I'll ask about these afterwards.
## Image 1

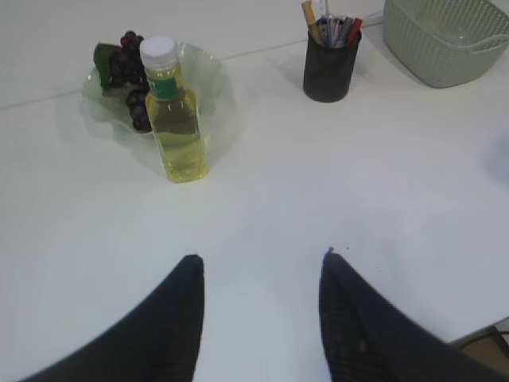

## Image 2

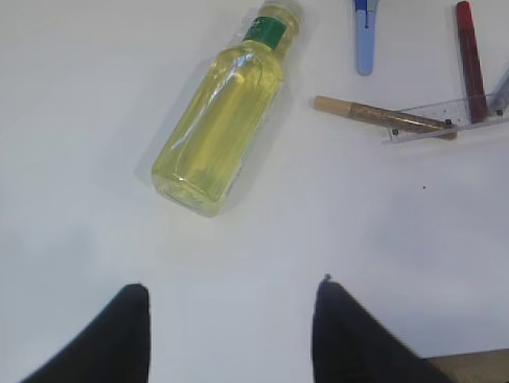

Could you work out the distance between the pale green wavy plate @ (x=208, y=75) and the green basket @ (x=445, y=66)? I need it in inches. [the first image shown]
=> 15.3 in
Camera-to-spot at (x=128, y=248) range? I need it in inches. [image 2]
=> 16.4 in
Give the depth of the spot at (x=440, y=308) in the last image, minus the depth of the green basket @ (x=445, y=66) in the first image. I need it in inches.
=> -8.3 in
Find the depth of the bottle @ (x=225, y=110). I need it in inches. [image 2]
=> 15.9 in
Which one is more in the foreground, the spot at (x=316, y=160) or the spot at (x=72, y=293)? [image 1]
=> The spot at (x=72, y=293)
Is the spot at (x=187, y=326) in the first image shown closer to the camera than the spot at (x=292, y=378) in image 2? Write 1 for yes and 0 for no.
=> 1
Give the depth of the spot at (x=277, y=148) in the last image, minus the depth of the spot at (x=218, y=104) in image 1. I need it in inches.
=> -8.1 in
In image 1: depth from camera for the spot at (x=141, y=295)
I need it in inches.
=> 18.4 in
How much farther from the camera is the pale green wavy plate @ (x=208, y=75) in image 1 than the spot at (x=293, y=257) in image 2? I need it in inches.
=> 9.1 in
